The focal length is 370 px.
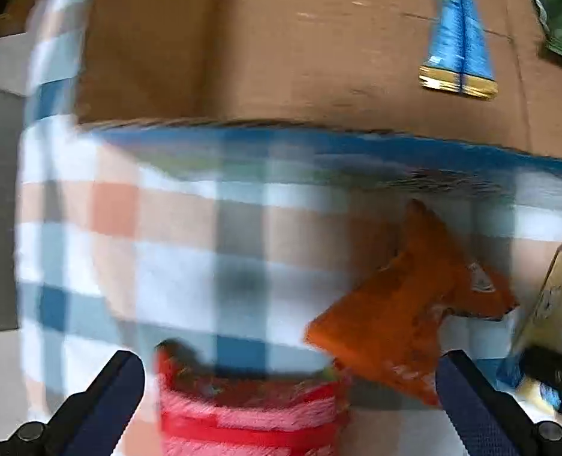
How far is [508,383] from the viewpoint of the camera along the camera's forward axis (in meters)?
0.162

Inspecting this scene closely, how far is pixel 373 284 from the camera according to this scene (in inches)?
6.90

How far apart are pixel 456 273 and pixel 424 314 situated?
0.085ft

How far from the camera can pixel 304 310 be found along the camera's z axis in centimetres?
18.0

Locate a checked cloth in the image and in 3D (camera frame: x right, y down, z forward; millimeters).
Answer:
[225, 229], at (-28, 1, 186)

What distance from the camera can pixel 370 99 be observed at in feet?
0.602

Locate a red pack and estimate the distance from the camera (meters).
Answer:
(249,430), 0.155 meters

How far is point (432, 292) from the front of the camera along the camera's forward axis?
0.166m

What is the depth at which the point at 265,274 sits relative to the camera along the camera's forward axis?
184mm

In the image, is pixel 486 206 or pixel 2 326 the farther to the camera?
pixel 2 326

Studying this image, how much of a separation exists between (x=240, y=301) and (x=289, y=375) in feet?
0.151

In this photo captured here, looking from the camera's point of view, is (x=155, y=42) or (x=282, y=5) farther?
(x=282, y=5)

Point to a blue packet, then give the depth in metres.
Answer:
(456,13), 0.162 metres

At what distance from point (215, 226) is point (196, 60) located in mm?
90

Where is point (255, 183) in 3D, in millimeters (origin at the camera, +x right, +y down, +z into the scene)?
(-13, -23, 185)

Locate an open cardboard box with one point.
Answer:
(315,19)

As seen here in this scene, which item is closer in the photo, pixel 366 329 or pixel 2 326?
pixel 366 329

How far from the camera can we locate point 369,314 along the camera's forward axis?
0.170m

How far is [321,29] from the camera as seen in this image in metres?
0.189

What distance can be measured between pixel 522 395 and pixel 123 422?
187 mm

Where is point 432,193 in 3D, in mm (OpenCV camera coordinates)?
(75, -18, 171)
